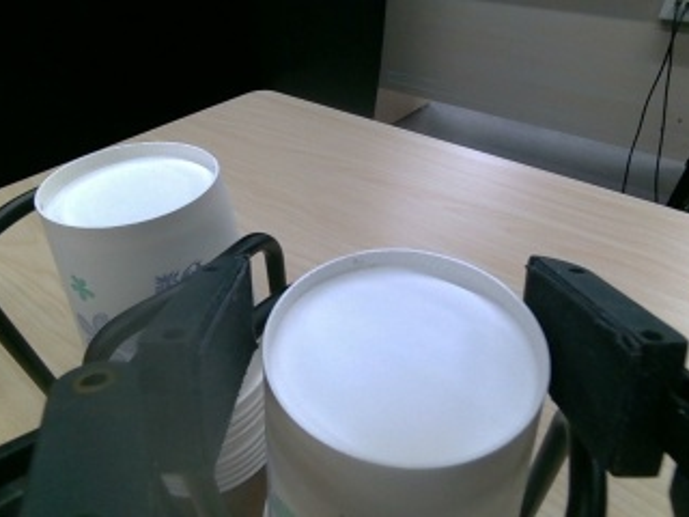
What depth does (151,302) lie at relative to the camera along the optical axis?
0.10 m

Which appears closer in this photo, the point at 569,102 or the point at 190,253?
the point at 190,253

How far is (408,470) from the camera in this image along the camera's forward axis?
0.07m

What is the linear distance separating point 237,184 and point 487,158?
23.7 centimetres

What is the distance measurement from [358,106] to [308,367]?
4.521 ft

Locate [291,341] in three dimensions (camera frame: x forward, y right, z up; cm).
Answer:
(8.4, -0.9, -1.5)

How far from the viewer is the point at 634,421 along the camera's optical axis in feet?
0.23

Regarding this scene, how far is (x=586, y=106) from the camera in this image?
131.7 centimetres

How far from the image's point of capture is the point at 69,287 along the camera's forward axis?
13.9 cm

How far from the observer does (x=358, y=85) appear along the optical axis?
1.34m

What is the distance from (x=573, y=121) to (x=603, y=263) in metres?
1.21

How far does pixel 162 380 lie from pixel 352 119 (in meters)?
0.50

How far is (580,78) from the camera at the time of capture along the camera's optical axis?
1285 mm

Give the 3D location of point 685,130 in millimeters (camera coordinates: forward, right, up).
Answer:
(1199, 883, 332)

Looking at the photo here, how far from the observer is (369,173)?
43.3cm

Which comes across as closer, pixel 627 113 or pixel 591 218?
pixel 591 218
